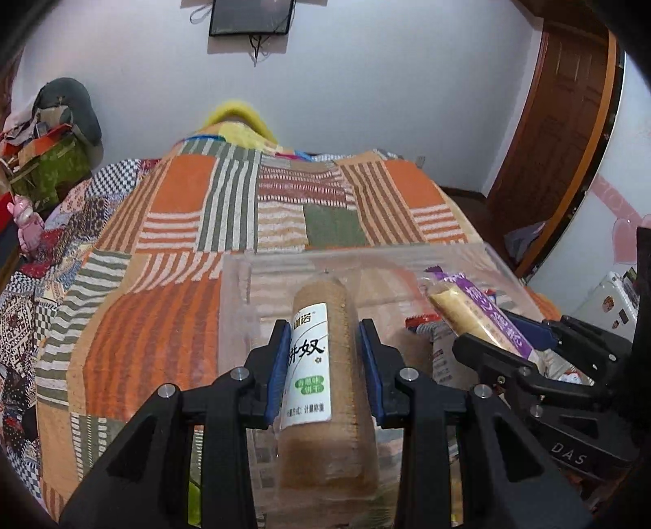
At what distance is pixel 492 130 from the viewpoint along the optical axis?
4.890 feet

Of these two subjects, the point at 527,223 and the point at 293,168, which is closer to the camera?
the point at 293,168

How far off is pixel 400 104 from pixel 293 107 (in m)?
0.67

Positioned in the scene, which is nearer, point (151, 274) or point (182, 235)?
point (151, 274)

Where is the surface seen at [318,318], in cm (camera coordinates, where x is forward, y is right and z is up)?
(10.8, -0.3, -2.4)

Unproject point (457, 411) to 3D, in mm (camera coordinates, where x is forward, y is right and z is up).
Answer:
(61, 41, -47)

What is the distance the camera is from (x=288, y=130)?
1.28 meters

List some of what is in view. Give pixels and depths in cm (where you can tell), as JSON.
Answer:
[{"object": "orange patchwork quilt", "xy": [171, 318], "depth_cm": 20.9}, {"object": "brown biscuit roll", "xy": [326, 391], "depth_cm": 8.1}, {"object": "clear plastic box", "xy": [366, 265]}, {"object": "wooden door", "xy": [549, 122]}]

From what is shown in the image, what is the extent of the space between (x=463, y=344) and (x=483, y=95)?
2.03m

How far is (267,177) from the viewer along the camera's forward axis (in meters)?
0.48

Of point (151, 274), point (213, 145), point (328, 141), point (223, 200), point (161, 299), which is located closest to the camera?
point (161, 299)

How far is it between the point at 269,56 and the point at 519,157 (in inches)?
76.47

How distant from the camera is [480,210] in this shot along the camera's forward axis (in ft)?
6.08

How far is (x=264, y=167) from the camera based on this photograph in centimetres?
53.2

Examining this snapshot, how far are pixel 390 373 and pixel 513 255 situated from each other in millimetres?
1761

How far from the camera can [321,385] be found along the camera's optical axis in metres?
0.08

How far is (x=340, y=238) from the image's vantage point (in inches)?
16.85

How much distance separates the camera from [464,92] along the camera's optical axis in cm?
124.4
